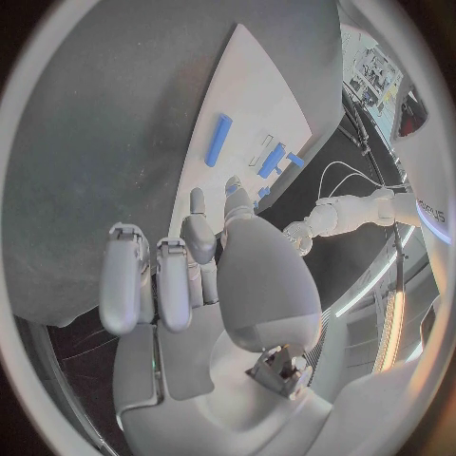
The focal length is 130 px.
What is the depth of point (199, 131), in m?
0.12
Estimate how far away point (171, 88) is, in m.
0.07
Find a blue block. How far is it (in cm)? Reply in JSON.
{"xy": [223, 123], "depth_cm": 11.6}
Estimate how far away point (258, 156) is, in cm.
22.1
